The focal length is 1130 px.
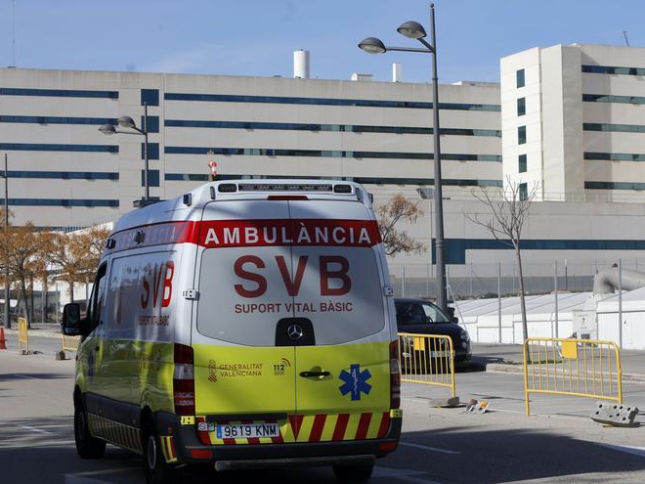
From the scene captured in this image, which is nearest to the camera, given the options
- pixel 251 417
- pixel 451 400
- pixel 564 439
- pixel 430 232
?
pixel 251 417

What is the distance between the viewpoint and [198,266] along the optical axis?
29.6 ft

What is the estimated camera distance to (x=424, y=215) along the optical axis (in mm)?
79636

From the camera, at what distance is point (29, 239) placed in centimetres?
6502

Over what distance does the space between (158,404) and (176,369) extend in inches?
21.7

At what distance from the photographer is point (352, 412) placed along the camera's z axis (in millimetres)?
9192

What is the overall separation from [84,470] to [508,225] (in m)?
63.2

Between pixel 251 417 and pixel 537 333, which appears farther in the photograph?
pixel 537 333

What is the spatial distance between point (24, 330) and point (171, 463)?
98.6 feet

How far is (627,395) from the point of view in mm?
18796

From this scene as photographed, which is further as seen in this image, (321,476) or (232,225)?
(321,476)

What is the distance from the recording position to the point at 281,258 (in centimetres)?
923

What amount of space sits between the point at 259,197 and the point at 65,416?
9166 mm

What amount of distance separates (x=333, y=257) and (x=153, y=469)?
233 cm

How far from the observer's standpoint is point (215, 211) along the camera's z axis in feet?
30.1

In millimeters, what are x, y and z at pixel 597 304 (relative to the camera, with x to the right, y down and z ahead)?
(8240, 1874, 33710)

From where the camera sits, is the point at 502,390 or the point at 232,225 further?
the point at 502,390

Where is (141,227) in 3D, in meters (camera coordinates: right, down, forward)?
(-1.66, -0.13, 10.43)

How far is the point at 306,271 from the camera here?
30.4ft

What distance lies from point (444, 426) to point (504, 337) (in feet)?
82.6

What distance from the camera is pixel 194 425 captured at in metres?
8.87

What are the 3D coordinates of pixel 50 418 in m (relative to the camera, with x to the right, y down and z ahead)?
(-4.03, 2.62, 16.91)

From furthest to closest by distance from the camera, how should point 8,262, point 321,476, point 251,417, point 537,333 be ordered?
point 8,262
point 537,333
point 321,476
point 251,417
